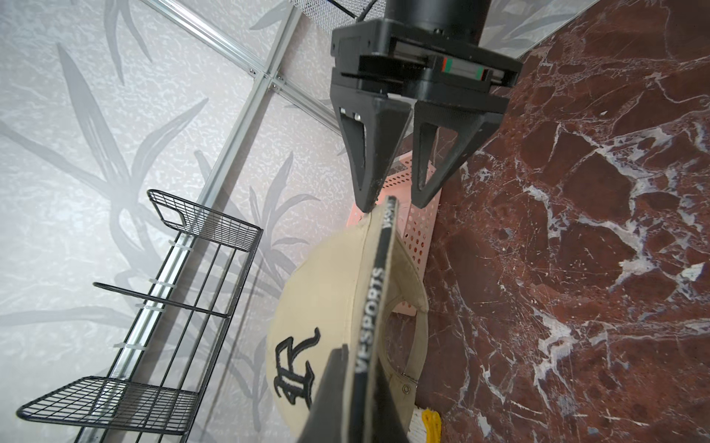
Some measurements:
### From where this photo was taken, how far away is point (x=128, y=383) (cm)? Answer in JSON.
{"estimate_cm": 39.3}

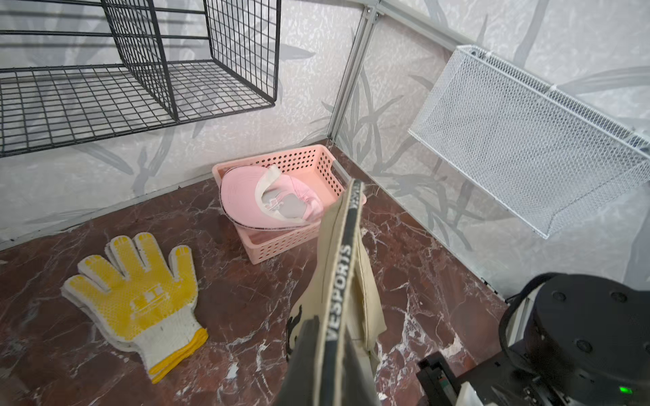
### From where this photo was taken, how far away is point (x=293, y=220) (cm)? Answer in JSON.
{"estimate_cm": 49.1}

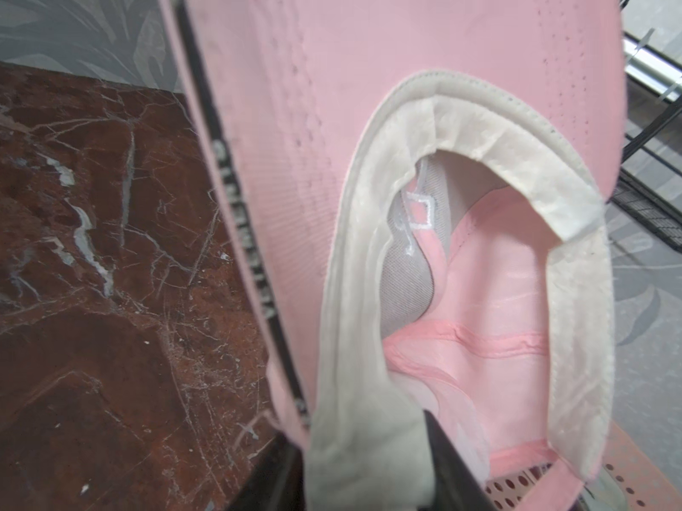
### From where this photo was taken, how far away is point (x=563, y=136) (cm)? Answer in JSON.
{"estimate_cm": 12.5}

